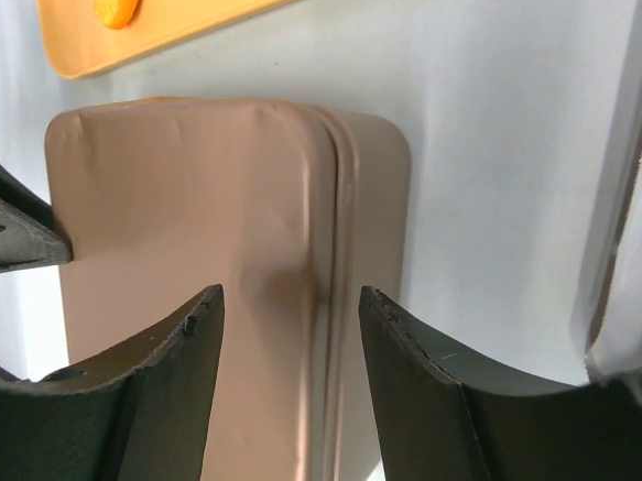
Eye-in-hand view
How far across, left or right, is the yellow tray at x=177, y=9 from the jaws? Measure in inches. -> left: 2.5 inches
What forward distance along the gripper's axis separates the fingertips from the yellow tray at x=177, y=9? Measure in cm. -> around 17.4 centimetres
